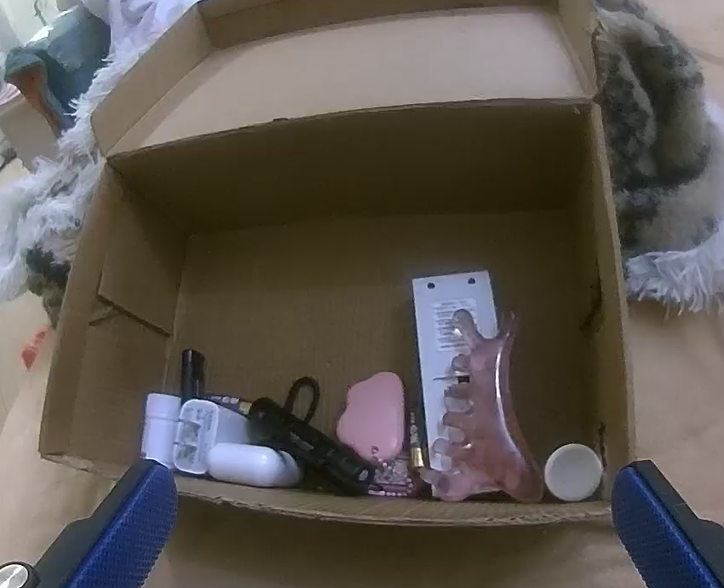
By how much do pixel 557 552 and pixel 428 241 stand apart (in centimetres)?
19.7

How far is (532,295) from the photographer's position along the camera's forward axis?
0.959ft

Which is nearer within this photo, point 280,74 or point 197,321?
point 280,74

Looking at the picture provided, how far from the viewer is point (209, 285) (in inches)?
14.15

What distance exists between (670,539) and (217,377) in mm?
297

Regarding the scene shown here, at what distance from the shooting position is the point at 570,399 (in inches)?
10.34

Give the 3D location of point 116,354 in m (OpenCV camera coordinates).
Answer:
(-0.152, 0.036, 0.298)

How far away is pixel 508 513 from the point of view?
0.586ft

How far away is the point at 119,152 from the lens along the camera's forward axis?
0.289m

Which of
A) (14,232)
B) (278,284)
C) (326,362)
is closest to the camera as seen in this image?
(326,362)

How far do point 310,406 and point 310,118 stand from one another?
0.163 m

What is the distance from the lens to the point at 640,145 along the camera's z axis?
31.4 centimetres

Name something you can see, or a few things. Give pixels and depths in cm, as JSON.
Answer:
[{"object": "cardboard box", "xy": [611, 272], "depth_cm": 19.3}, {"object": "white-capped jar", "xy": [572, 472], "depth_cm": 21.4}, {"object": "white case", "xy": [252, 465], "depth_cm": 25.0}, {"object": "white remote", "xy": [445, 331], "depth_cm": 27.5}, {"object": "white charger plug", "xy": [195, 440], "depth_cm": 27.4}]

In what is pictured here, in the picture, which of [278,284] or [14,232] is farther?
[14,232]

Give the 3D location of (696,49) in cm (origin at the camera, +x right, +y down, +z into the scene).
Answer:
(42.6, -32.7, 52.6)

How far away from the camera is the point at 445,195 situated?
306 mm

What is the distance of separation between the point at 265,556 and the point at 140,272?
0.194 meters

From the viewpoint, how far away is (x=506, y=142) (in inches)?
9.89
